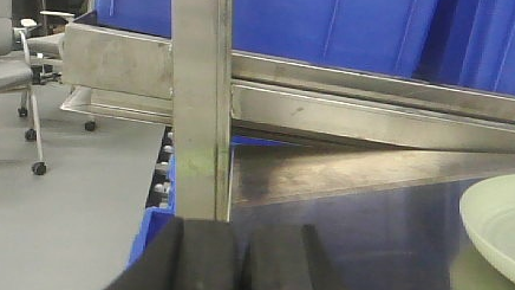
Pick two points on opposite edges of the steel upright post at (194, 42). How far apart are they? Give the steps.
True span ≈ 6.2 cm
Opposite edges: (171, 42), (230, 42)
Span in pixels = 230 - 171 = 59 px
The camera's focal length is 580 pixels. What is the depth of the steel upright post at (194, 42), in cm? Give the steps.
Distance = focal length * true span / span in pixels = 580 * 6.2 / 59 = 60.9 cm
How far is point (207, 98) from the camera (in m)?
0.63
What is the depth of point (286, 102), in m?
0.64
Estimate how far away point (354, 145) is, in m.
0.67
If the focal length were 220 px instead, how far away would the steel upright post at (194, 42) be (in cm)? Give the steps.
Distance = focal length * true span / span in pixels = 220 * 6.2 / 59 = 23.1 cm
